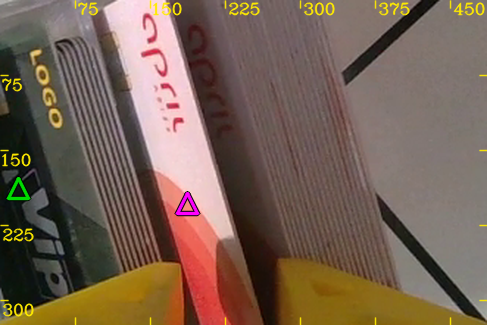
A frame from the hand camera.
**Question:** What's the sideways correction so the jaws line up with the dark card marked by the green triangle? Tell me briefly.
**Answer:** About 4.3 centimeters left.

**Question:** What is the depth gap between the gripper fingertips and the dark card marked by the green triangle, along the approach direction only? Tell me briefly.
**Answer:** Around 2.8 centimeters forward.

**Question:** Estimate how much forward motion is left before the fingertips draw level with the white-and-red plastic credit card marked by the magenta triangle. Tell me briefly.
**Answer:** Something like 0.8 centimeters.

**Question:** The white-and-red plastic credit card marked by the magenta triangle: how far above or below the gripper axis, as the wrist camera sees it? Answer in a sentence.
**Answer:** Nudge it 1.1 centimeters up.

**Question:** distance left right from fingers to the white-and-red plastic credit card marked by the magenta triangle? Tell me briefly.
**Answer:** 0.7 centimeters left or so.

